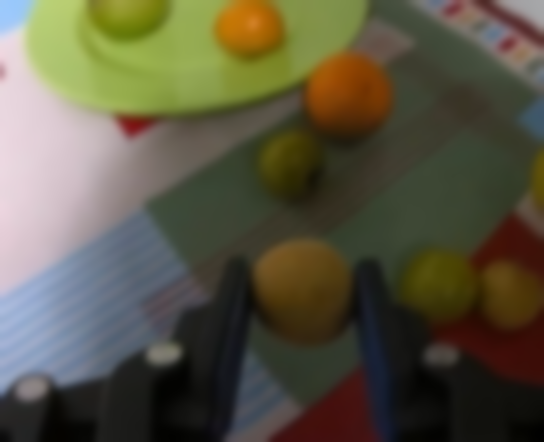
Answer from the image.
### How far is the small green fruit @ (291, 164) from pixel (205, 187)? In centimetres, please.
4.4 cm

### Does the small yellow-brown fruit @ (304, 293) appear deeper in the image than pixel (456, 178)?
no

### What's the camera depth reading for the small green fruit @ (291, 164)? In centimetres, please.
17.9 cm

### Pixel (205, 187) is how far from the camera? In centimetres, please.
19.9 cm

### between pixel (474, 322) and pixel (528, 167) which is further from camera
pixel (528, 167)

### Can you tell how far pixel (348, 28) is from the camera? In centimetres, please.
23.1 cm

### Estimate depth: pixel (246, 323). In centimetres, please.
11.1 cm

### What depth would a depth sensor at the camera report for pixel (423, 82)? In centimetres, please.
23.6 cm

